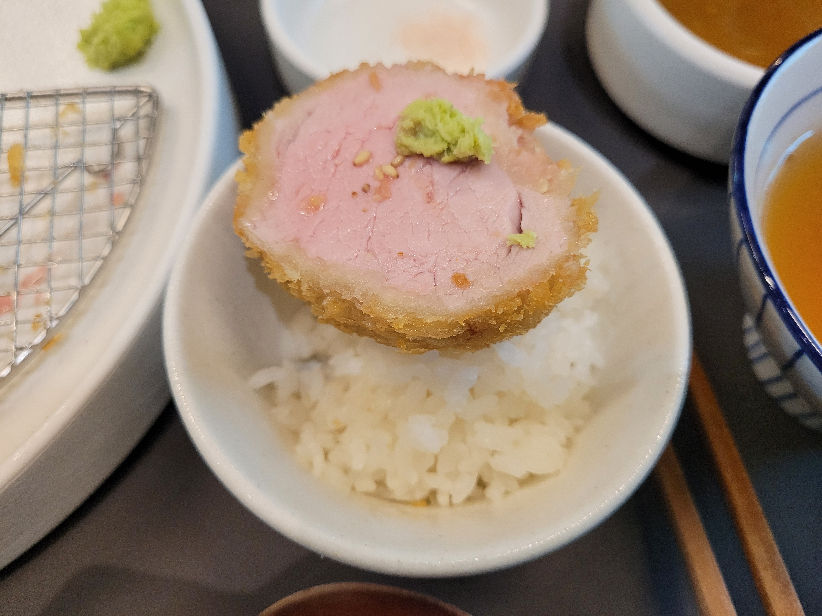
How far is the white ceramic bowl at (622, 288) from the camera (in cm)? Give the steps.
Opposite edges: (162, 347), (692, 347)
True span ≈ 13.1 cm
Span in pixels = 692 - 162 = 530 px
Focal length ≈ 620 px
Depth = focal length · true span / span in pixels = 620 · 13.1 / 530 = 15.3 cm
